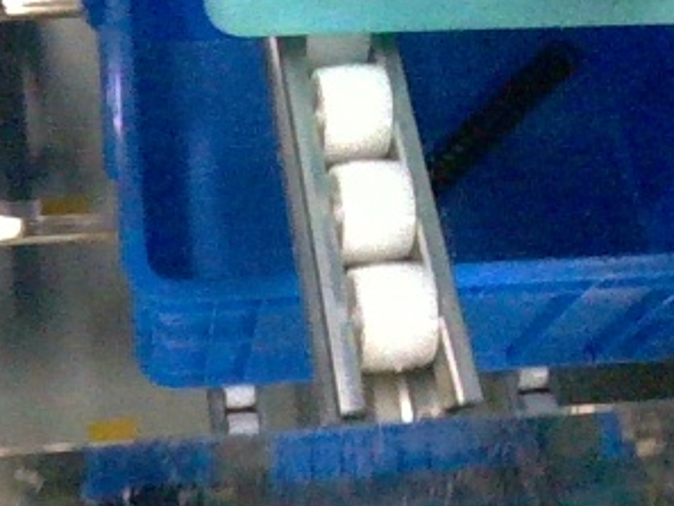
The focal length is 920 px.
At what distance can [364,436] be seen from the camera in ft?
0.787

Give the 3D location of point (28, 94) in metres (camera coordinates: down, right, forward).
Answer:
(-0.165, -0.320, 0.943)

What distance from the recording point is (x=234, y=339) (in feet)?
1.798

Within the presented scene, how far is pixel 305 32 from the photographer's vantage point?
0.301m

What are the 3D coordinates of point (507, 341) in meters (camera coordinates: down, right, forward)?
(0.058, 0.107, 0.609)

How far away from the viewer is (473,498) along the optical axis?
24.1 centimetres

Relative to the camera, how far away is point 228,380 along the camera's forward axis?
0.606 meters

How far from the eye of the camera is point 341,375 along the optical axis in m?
0.256

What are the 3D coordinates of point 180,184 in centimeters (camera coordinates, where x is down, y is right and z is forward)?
(-5.1, -12.0, 69.6)

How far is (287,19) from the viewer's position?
29.4 cm

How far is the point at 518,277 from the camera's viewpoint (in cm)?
52.3

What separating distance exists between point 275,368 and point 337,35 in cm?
32.8

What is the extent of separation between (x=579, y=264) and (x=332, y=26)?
0.287 meters

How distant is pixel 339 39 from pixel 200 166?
1.368 feet

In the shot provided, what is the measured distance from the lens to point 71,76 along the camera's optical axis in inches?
37.71

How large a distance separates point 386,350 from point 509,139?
0.545 meters

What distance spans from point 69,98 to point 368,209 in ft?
2.459
